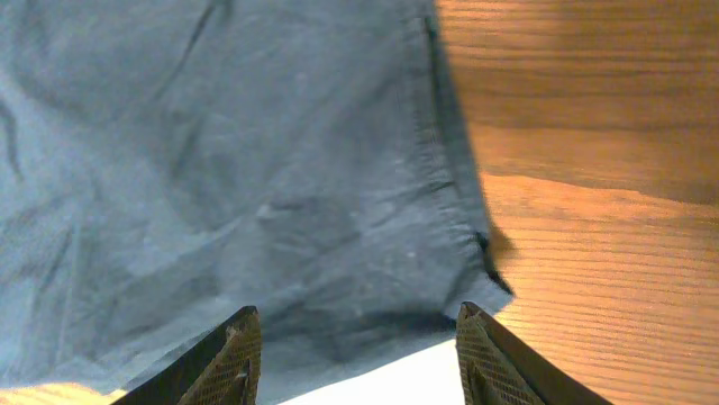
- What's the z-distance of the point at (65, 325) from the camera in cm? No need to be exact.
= 24
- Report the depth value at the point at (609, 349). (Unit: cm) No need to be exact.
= 19
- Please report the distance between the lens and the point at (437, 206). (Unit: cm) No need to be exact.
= 20
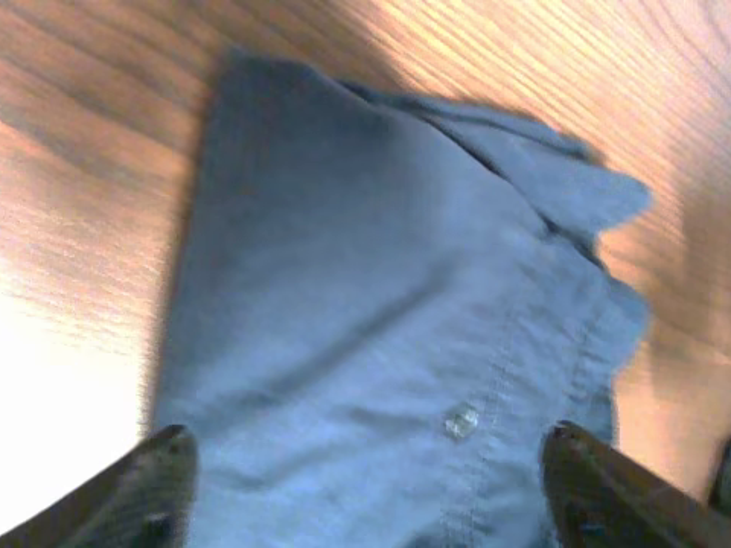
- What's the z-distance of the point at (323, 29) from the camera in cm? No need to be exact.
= 21
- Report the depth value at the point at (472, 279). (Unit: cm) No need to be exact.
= 26
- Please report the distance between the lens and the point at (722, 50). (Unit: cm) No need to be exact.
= 36
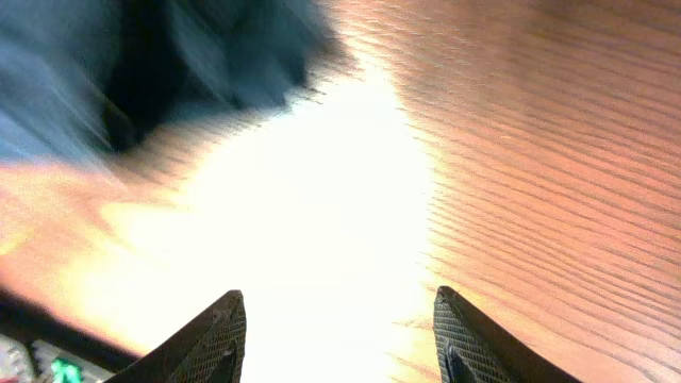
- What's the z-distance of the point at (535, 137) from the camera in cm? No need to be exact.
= 14
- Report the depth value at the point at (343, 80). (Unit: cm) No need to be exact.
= 15
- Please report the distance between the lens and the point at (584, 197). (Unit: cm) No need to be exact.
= 15
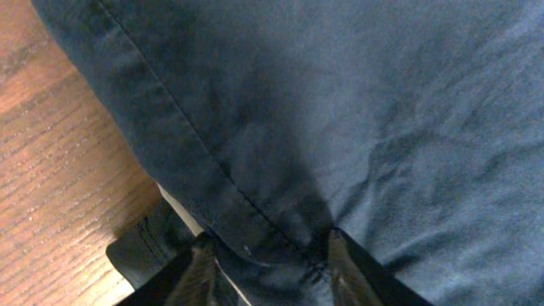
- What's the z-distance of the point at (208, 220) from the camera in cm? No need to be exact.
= 9
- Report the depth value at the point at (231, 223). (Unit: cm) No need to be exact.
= 9
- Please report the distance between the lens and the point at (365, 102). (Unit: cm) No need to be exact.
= 10
